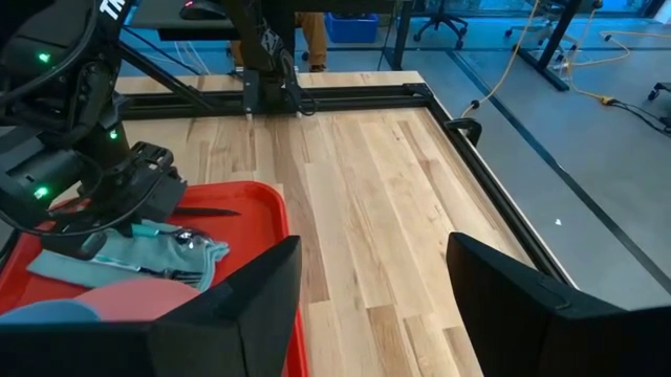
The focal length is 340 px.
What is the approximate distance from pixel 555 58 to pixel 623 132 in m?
1.063

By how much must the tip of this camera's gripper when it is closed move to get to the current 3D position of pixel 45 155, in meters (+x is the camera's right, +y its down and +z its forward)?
(-0.279, -0.049, 0.195)

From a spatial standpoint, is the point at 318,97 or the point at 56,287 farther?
the point at 318,97

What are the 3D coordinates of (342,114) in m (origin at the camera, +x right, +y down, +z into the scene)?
(0.000, -0.166, 0.765)

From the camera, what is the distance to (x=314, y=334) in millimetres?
419

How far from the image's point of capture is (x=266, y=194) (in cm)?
55.4

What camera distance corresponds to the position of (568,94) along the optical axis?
274.6 cm

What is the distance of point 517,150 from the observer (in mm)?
2177

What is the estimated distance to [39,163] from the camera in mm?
297

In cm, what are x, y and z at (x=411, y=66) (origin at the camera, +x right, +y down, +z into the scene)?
(59.8, -106.1, 294.5)

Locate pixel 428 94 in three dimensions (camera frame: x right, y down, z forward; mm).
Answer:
(206, -226, 818)

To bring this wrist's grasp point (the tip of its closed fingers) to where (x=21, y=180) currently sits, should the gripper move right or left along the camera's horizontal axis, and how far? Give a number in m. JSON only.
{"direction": "left", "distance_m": 0.281}

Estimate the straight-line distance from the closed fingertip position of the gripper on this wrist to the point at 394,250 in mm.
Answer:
420

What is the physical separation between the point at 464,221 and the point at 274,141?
15.22 inches

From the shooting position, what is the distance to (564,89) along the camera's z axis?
278.8cm

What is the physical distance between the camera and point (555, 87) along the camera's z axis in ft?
9.261

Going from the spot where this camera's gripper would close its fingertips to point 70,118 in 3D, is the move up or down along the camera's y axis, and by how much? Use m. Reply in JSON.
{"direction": "up", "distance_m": 0.082}

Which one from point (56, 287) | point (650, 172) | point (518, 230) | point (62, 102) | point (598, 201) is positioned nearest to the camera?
point (62, 102)

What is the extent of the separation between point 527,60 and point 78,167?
3.627 metres

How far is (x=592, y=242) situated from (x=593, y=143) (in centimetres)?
95.3

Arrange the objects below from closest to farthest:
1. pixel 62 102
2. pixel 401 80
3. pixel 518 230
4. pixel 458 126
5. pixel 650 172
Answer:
pixel 62 102, pixel 518 230, pixel 458 126, pixel 401 80, pixel 650 172

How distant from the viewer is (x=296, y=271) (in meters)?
0.094

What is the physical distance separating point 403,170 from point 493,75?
2.716 metres

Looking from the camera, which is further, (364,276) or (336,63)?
(336,63)

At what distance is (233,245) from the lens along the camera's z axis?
0.496m

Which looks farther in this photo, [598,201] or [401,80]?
[598,201]

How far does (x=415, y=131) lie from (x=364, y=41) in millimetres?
2696
